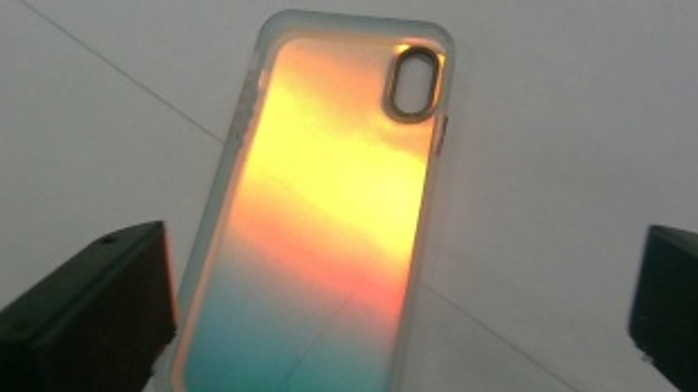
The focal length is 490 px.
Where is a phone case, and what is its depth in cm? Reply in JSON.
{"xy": [284, 361], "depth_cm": 15.6}
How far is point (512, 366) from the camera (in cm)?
15.0
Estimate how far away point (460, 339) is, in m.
0.154
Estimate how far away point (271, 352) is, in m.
0.157
